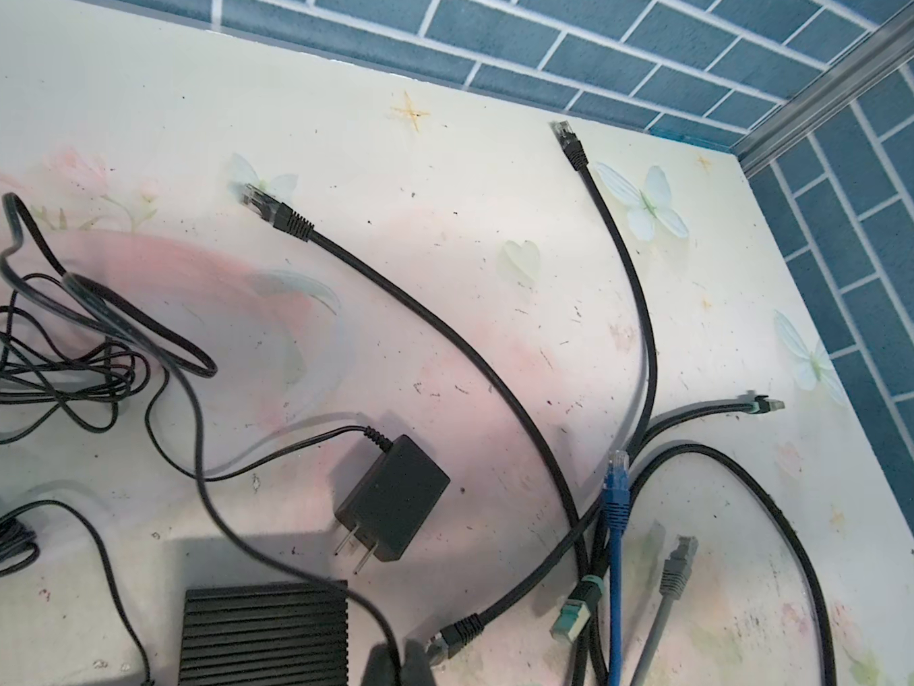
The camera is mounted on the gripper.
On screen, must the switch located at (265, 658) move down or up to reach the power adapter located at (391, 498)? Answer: up
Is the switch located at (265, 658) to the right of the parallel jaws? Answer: no
